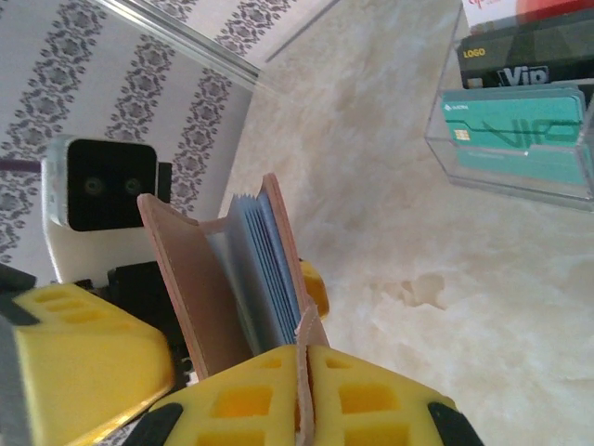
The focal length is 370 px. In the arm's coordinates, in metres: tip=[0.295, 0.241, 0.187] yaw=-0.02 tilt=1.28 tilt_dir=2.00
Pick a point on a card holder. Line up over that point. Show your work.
Card holder: pixel (209, 287)
Spot straight below the gripper: (593, 411)
Error right in the image ≈ -0.031 m
Error up in the image ≈ 0.029 m
Image right, in the arm's axes = (cos(yaw), sin(yaw)) = (cos(-0.02), sin(-0.02)) = (1.000, -0.020)
Image up, in the arm's axes = (-sin(yaw), cos(yaw)) = (0.020, 1.000)
Move = error right × image right + error up × image up = -0.031 × (1.000, -0.020) + 0.029 × (0.020, 1.000) = (-0.030, 0.030) m
Goal = tip + move = (0.295, 0.241) + (-0.030, 0.030) = (0.265, 0.271) m
Length of the move = √((-0.030)² + 0.030²) = 0.042 m
Lined up before moving (within 0.02 m)? 0.042 ≥ 0.02, so no
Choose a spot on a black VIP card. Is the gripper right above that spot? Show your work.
Black VIP card: pixel (521, 60)
Spot straight below the gripper: (593, 411)
Error right in the image ≈ 0.055 m, ignoring height (the point only appears left of the landing spot because of the viewpoint)
Error up in the image ≈ 0.173 m
Image right, in the arm's axes = (cos(yaw), sin(yaw)) = (cos(-0.02), sin(-0.02)) = (1.000, -0.020)
Image up, in the arm's axes = (-sin(yaw), cos(yaw)) = (0.020, 1.000)
Move = error right × image right + error up × image up = 0.055 × (1.000, -0.020) + 0.173 × (0.020, 1.000) = (0.058, 0.172) m
Goal = tip + move = (0.295, 0.241) + (0.058, 0.172) = (0.353, 0.413) m
Length of the move = √(0.058² + 0.172²) = 0.182 m
Lined up (within 0.02 m)? 0.182 ≥ 0.02, so no
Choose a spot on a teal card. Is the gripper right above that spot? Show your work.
Teal card: pixel (515, 130)
Spot straight below the gripper: (593, 411)
Error right in the image ≈ 0.033 m, ignoring height (the point only appears left of the landing spot because of the viewpoint)
Error up in the image ≈ 0.144 m
Image right, in the arm's axes = (cos(yaw), sin(yaw)) = (cos(-0.02), sin(-0.02)) = (1.000, -0.020)
Image up, in the arm's axes = (-sin(yaw), cos(yaw)) = (0.020, 1.000)
Move = error right × image right + error up × image up = 0.033 × (1.000, -0.020) + 0.144 × (0.020, 1.000) = (0.036, 0.143) m
Goal = tip + move = (0.295, 0.241) + (0.036, 0.143) = (0.331, 0.384) m
Length of the move = √(0.036² + 0.143²) = 0.147 m
Lined up (within 0.02 m)? 0.147 ≥ 0.02, so no
